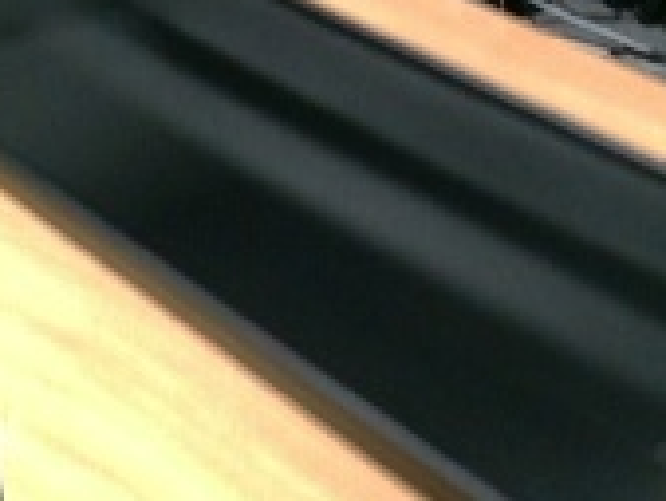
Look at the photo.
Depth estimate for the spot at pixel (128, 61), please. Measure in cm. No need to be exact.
38

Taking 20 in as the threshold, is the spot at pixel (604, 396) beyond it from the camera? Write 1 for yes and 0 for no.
0

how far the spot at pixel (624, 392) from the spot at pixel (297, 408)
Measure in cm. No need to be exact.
10

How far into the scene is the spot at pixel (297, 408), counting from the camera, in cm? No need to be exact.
25

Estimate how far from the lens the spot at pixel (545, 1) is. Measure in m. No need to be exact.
2.27

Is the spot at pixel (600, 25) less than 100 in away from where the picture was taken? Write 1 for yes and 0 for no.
1

